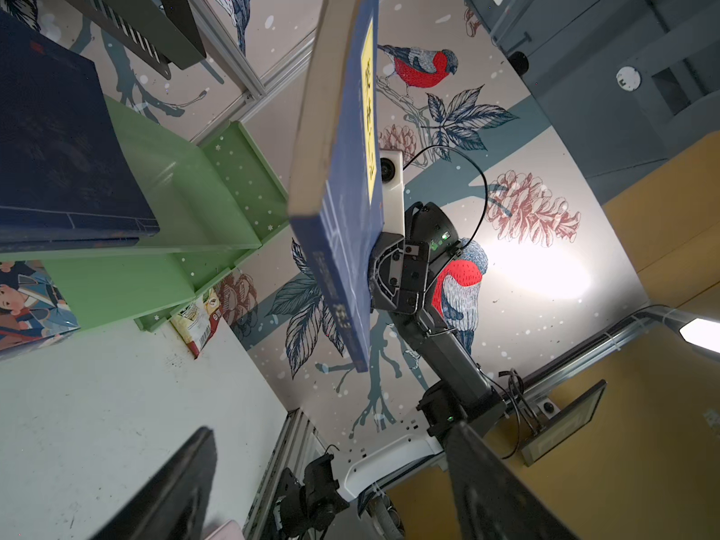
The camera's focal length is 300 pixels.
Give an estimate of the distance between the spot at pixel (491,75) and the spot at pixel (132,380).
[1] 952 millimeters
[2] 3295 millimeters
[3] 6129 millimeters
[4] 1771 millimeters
[1]
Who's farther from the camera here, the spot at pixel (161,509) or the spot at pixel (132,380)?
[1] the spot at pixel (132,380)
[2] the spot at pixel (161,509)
[1]
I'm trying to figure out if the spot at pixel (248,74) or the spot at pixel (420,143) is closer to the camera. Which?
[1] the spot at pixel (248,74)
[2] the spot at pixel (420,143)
[1]
